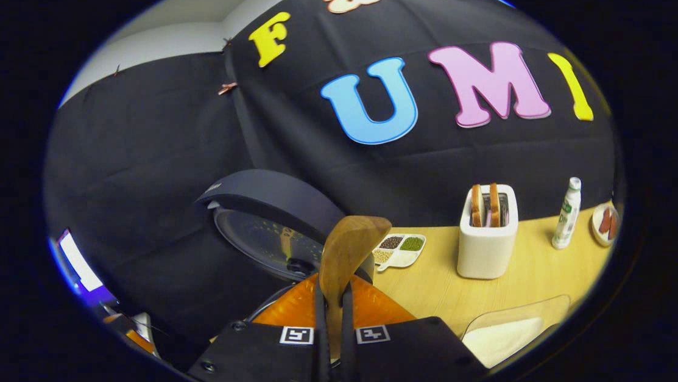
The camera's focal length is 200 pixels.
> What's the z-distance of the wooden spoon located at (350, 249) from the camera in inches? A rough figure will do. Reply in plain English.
4 inches.
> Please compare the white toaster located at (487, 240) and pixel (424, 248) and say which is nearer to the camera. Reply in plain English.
Should be the white toaster located at (487, 240).
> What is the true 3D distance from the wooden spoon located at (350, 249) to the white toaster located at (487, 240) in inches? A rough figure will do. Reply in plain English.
That's roughly 13 inches.
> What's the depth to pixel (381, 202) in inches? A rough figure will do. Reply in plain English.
28 inches or so.
